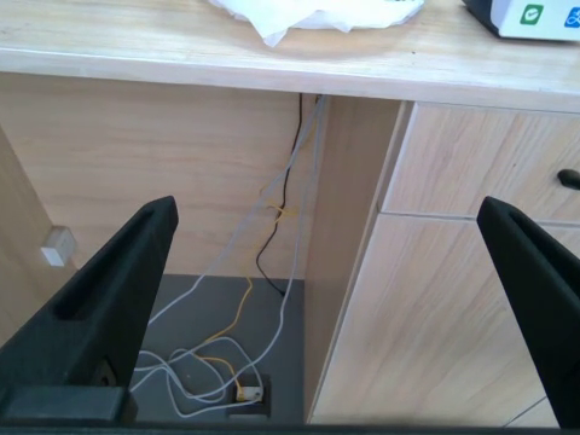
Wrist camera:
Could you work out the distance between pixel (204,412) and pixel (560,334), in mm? 1096mm
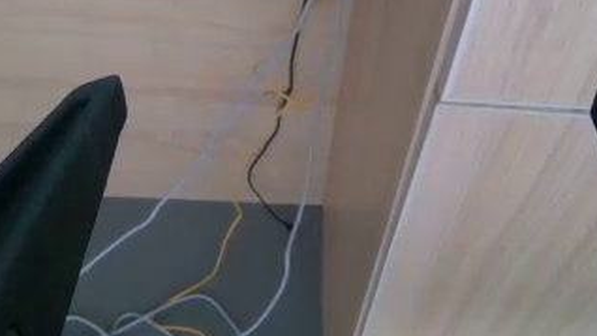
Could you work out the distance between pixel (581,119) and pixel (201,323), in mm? 860mm
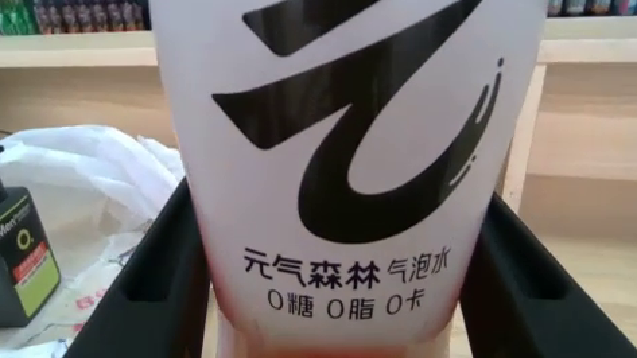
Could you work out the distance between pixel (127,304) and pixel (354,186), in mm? 45mm
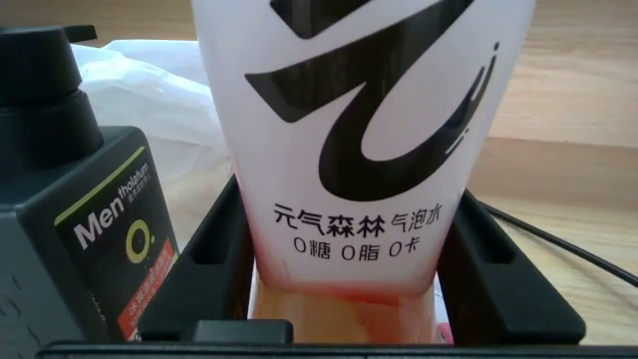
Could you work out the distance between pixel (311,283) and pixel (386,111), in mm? 49mm
